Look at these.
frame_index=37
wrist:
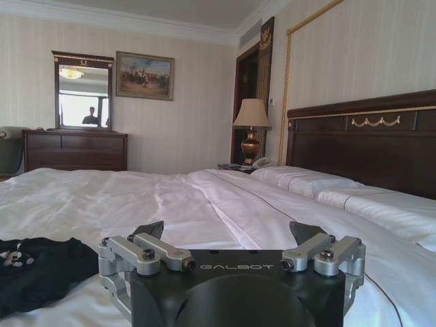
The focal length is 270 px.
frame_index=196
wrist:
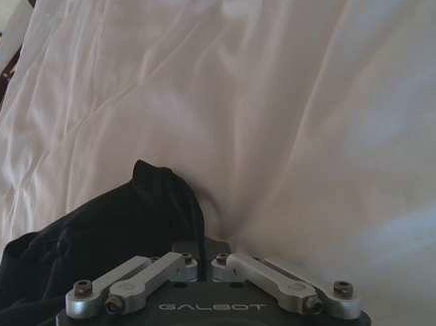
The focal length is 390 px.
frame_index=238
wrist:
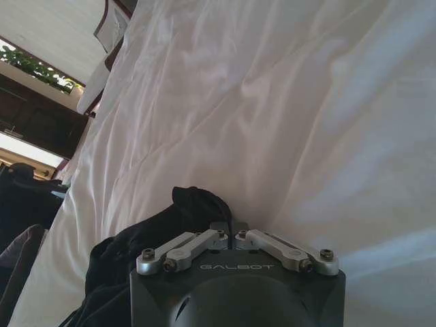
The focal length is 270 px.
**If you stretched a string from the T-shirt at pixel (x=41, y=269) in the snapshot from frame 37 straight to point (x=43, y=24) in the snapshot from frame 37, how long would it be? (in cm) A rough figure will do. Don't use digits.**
three hundred eighty centimetres

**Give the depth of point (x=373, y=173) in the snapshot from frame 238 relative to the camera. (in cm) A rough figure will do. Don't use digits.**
fifteen centimetres

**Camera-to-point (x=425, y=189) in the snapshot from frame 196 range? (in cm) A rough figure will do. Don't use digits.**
fourteen centimetres

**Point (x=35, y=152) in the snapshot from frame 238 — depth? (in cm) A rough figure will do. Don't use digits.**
four hundred sixteen centimetres

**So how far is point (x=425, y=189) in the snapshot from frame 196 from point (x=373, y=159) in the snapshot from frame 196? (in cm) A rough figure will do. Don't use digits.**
two centimetres

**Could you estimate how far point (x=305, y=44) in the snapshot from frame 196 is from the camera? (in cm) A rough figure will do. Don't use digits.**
twenty-one centimetres

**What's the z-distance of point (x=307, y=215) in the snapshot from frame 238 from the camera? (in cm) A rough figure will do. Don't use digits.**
seventeen centimetres

